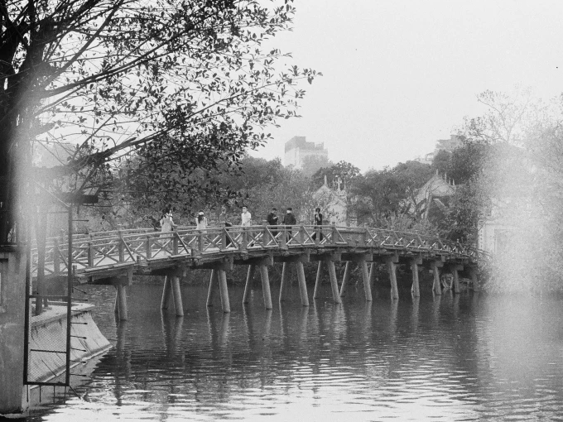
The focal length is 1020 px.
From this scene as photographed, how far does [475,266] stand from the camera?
5551 centimetres

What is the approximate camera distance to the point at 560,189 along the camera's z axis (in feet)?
157

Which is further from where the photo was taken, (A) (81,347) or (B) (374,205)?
(B) (374,205)

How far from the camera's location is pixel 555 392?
18.5 metres

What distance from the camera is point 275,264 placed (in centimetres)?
5827

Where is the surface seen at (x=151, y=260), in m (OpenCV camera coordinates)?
(-4.08, 1.54, 31.83)

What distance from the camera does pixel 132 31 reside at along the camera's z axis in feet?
51.8

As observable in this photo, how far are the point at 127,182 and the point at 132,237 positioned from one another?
47.8 feet

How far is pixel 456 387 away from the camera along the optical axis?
1905cm

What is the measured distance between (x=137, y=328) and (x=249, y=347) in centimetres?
627

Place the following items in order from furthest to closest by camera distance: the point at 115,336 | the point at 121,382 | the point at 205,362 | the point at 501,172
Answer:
the point at 501,172 → the point at 115,336 → the point at 205,362 → the point at 121,382

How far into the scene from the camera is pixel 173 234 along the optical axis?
33746 mm

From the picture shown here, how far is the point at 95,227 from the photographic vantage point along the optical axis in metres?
59.8

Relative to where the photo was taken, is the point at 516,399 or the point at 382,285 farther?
the point at 382,285

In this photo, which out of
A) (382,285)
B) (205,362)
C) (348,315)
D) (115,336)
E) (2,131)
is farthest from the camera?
(382,285)

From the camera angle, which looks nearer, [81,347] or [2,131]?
[2,131]

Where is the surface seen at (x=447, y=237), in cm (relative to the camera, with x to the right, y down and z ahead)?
(995, 161, 6077)

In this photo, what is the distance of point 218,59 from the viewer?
1630 centimetres

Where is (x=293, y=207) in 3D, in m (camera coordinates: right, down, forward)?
(0.77, -0.24, 65.37)

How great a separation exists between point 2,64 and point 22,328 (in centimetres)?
396

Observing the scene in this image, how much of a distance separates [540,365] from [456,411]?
7.18 metres

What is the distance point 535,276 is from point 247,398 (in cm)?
3431

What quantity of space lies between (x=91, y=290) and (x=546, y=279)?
897 inches
